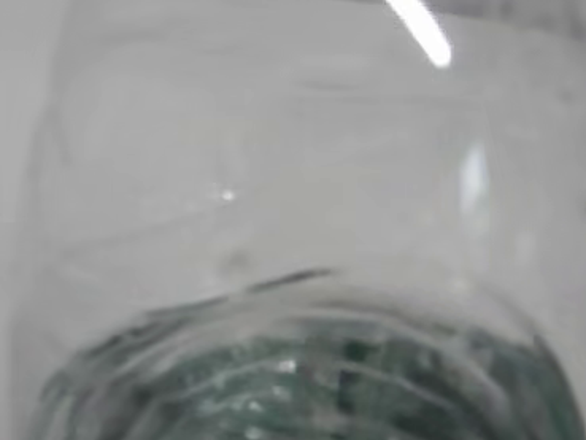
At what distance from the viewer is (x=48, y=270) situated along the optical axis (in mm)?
269

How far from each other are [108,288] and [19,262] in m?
0.033

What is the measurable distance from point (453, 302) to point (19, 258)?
15.4 centimetres

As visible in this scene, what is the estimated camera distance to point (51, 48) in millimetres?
447

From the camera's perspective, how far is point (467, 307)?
27.6cm

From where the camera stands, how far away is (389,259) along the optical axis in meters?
0.301

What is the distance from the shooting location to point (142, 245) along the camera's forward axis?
0.293 metres

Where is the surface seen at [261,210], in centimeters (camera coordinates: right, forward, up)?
(-1.3, 32.5, 0.4)

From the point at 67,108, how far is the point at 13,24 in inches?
4.81

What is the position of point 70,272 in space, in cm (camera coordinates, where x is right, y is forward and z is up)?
(-7.7, 27.1, -1.8)

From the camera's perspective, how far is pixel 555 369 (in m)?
0.250

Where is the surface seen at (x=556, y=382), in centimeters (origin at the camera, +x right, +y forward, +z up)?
(8.2, 24.4, -5.0)

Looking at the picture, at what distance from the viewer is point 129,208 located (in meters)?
0.315

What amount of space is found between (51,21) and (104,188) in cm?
20.7

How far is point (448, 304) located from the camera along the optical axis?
0.277 metres

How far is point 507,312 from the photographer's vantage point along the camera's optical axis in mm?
276
